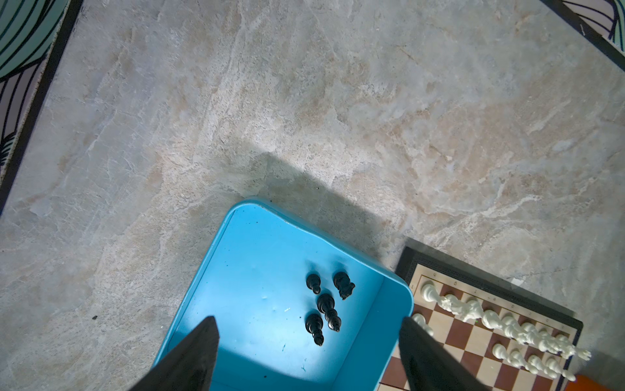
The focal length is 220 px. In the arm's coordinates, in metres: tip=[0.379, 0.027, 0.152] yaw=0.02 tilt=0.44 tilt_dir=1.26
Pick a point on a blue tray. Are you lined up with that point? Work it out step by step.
Blue tray: pixel (237, 287)
Spot straight below the gripper: (286, 245)
Offset right in the image ~ -0.051 m
Offset up in the image ~ -0.040 m
Image right, in the arm's axes = (cos(yaw), sin(yaw)) = (cos(0.02), sin(0.02)) = (1.000, 0.020)
Image up, in the arm's axes = (-sin(yaw), cos(yaw)) = (-0.020, 1.000)
Move = offset right * image right + offset up * image up = -0.051 * (1.000, 0.020) + (-0.040) * (-0.020, 1.000) = (-0.050, -0.041) m
New position = tip + move = (0.379, 0.027) + (-0.050, -0.041) = (0.329, -0.014) m
Length of the move = sqrt((-0.050)**2 + (-0.041)**2) = 0.065 m
Lined up (within 0.02 m)? 0.065 >= 0.02, so no
